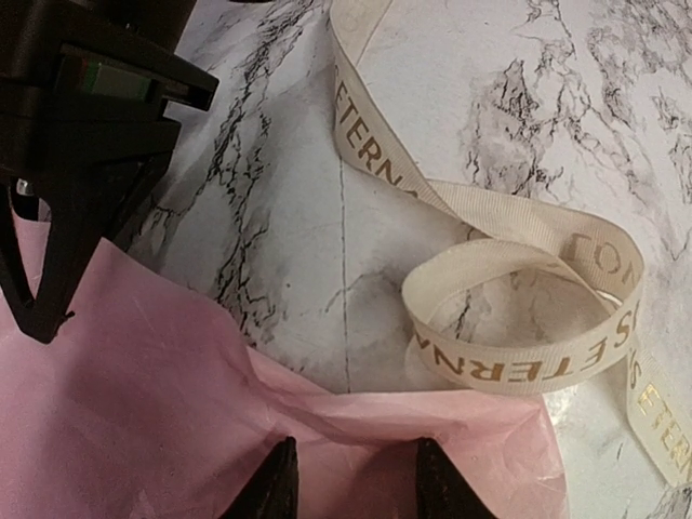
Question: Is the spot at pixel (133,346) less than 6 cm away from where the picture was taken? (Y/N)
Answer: N.

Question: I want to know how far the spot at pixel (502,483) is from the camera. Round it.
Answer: About 9 cm.

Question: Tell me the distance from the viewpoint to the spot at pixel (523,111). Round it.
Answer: About 13 cm.

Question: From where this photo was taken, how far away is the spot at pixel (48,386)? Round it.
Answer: About 10 cm.

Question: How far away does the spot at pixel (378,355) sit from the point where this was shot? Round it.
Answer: About 11 cm.

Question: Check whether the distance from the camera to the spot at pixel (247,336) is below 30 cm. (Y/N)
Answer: Y.

